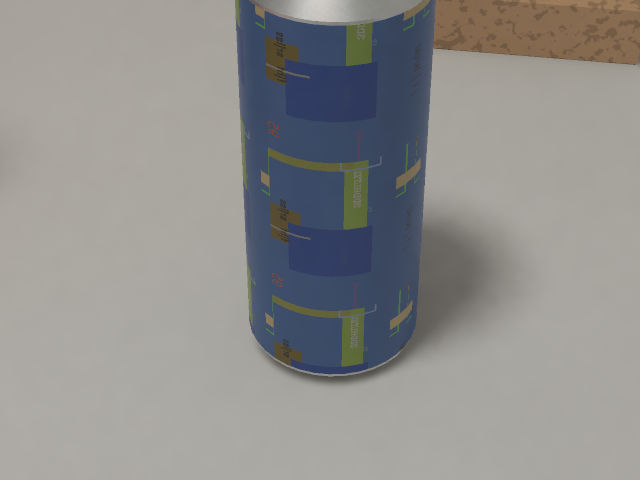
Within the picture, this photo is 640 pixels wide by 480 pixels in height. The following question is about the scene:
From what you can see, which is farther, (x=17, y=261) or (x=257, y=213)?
(x=17, y=261)

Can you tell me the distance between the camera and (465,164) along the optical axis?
52.2cm

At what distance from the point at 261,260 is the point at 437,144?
0.438 feet

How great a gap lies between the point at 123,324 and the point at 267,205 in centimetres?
8.3

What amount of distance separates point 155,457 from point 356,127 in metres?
0.12

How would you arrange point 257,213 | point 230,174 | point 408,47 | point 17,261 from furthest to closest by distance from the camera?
point 230,174
point 17,261
point 257,213
point 408,47

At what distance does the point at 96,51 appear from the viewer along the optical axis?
1.896 ft

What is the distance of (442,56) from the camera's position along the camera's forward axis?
1.887 ft

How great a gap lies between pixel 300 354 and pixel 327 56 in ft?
0.36

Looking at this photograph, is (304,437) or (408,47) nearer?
(408,47)

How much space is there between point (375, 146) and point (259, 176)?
0.119 ft

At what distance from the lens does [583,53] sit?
1.869ft

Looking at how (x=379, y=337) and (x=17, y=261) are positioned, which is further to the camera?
(x=17, y=261)

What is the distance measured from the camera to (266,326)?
0.44 m

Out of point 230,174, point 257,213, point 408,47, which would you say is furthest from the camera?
point 230,174

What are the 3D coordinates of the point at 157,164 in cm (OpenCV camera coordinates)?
(-5.9, -2.7, 52.2)

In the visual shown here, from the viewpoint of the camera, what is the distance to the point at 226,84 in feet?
1.84

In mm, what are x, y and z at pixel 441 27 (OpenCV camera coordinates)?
(48, -84, 571)

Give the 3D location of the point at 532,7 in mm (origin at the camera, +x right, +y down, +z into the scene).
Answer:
(83, -90, 560)

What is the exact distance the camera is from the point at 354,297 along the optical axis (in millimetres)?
416

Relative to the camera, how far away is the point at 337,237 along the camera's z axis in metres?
0.40

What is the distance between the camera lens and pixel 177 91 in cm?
55.7

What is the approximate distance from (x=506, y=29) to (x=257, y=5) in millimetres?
226
